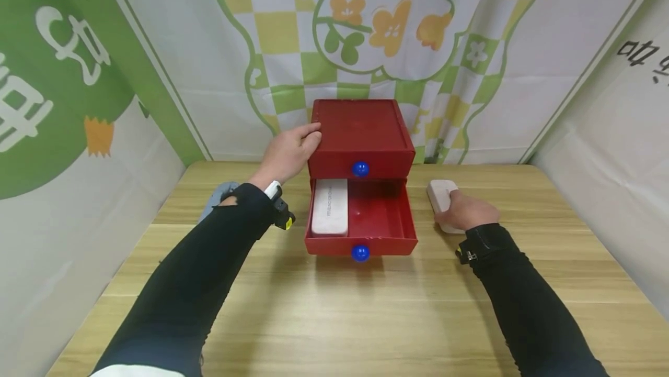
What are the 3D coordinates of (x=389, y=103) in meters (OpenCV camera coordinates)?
(0.102, -0.203, 0.557)

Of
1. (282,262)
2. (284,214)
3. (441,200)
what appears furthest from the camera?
(441,200)

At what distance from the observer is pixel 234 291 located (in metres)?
0.474

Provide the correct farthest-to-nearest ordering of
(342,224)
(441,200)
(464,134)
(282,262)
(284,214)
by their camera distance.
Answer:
(464,134), (441,200), (282,262), (342,224), (284,214)

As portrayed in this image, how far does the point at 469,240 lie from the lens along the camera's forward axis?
1.425 feet

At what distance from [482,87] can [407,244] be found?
0.423 m

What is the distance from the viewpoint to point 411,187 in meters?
0.674

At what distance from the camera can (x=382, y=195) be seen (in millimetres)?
567

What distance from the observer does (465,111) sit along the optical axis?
0.607 meters

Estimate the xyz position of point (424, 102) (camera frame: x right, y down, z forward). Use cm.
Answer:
(18.7, -21.6, 58.6)

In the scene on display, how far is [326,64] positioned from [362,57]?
0.245ft

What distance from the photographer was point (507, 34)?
484 millimetres

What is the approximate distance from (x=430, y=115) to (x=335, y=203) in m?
0.367

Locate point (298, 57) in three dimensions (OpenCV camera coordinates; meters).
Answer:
(-0.086, -0.285, 0.505)

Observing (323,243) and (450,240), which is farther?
(450,240)

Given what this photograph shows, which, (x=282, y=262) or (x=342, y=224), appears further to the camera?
(x=282, y=262)

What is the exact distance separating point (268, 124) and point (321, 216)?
0.295m

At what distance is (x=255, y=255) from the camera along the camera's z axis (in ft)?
1.723

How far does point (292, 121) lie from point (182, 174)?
35.2 centimetres

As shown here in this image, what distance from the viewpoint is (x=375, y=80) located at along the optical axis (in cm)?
55.4

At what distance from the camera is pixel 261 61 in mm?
494

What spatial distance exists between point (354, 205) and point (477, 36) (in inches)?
17.75
